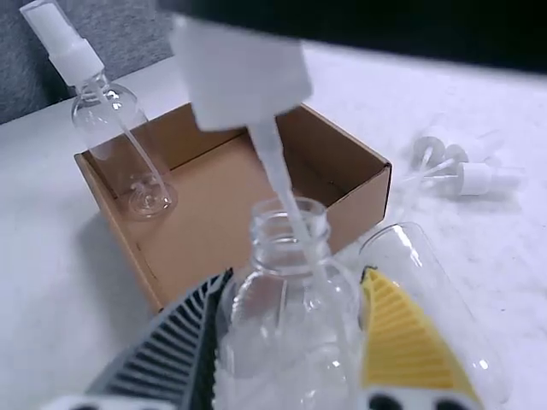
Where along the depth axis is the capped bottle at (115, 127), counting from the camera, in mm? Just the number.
240
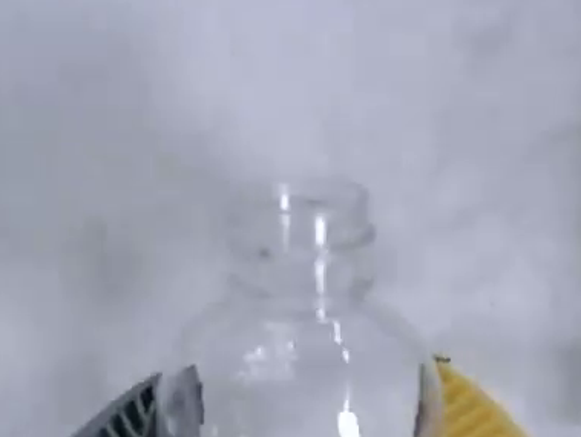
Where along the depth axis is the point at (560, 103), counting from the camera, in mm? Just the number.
140
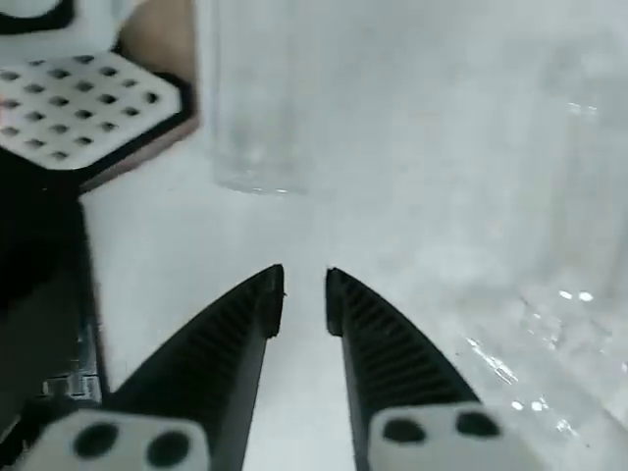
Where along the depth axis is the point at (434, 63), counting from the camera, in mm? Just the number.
208
